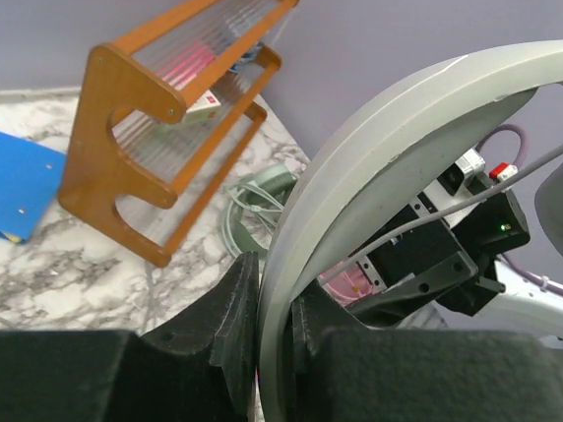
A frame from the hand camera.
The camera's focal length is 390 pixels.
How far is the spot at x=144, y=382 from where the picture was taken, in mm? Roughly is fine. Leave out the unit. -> 42
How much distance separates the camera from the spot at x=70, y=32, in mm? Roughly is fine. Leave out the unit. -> 636
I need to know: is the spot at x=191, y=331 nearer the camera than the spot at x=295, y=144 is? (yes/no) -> Yes
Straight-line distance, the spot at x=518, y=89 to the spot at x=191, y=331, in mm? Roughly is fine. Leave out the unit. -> 92
